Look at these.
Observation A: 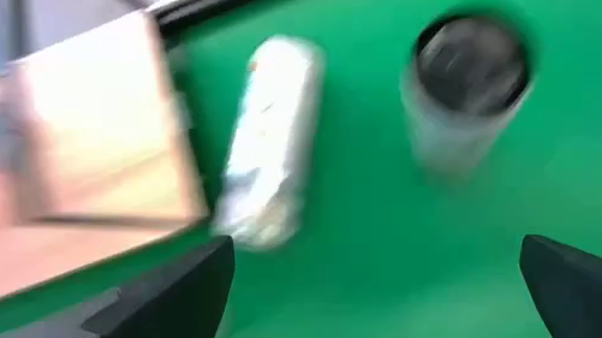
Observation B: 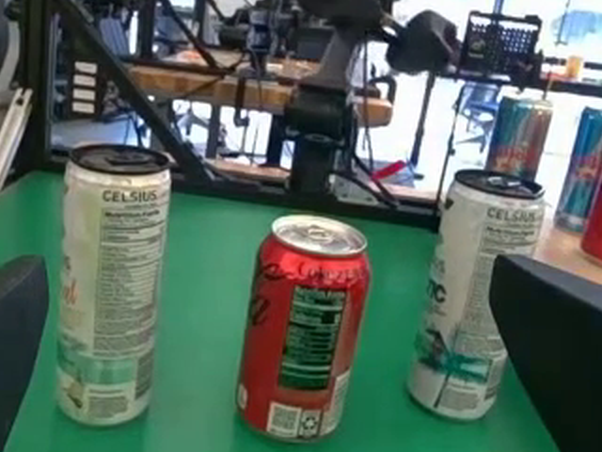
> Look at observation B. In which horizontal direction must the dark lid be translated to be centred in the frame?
right
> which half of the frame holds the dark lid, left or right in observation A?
right
